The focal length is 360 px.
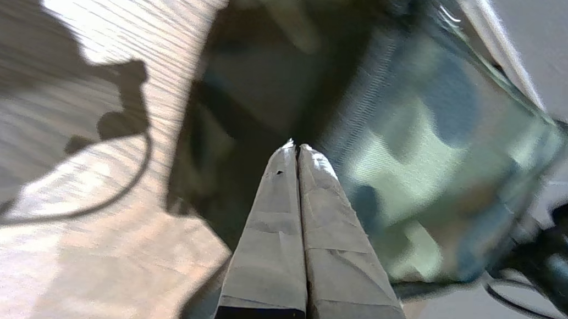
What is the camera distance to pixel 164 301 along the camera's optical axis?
36.3cm

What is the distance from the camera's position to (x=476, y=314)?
801 mm

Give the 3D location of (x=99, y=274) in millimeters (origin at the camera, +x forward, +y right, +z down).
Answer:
(306, -164, 103)

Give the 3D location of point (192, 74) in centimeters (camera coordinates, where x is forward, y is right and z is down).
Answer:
(30.4, -7.8, -7.2)

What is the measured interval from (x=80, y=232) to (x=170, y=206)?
7.9cm

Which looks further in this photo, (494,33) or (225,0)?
(494,33)

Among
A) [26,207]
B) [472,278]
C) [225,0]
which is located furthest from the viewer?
[472,278]

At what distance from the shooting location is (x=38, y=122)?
0.790 ft

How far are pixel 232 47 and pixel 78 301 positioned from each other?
0.255 metres

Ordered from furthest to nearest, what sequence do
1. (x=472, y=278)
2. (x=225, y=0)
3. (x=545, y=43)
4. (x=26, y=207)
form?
1. (x=545, y=43)
2. (x=472, y=278)
3. (x=225, y=0)
4. (x=26, y=207)

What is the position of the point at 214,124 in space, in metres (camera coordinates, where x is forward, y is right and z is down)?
(0.287, -0.055, -0.027)

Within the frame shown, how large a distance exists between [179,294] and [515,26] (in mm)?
483

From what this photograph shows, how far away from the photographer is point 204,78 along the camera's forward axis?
0.305 m

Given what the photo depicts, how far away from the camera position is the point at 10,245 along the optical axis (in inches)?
9.92

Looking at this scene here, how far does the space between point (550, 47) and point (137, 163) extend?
18.94 inches

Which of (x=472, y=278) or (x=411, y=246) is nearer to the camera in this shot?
(x=411, y=246)

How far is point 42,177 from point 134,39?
12.2 cm

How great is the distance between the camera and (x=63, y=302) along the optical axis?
11.50 inches

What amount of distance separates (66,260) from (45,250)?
0.77 inches

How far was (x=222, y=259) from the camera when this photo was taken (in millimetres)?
398

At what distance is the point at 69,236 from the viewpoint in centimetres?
27.8

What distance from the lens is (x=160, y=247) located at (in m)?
0.339

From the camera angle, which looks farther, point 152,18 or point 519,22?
point 519,22
